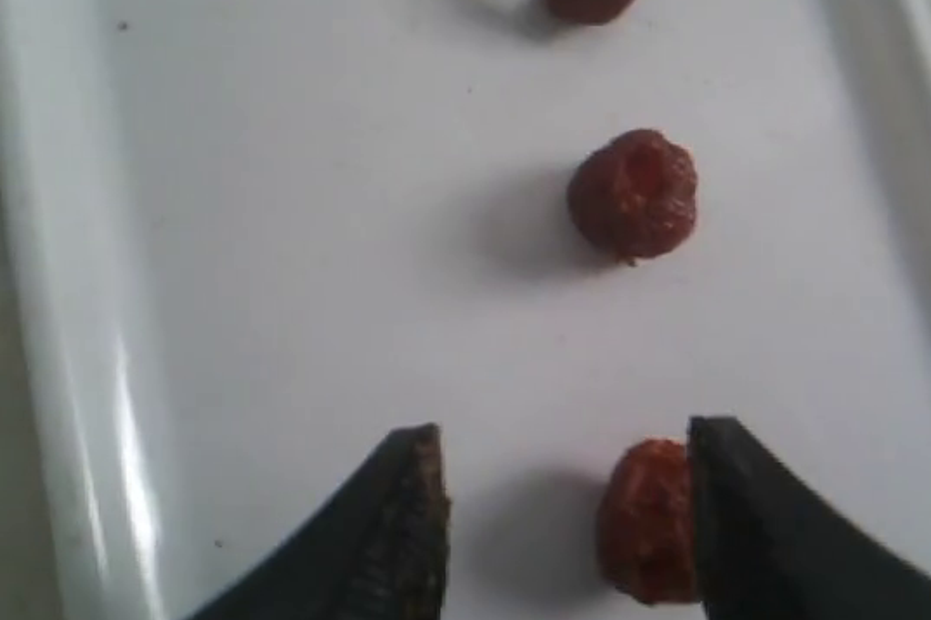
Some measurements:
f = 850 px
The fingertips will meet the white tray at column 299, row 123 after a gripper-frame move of 0.05 m left, 0.04 m up and 0.07 m forward.
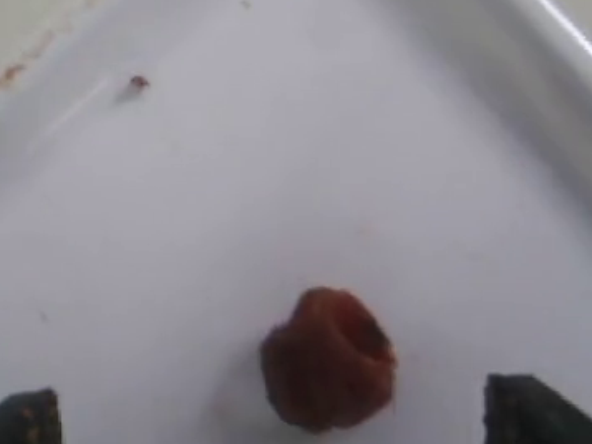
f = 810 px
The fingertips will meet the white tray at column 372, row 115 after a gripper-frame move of 0.02 m right, 0.03 m up and 0.06 m forward.
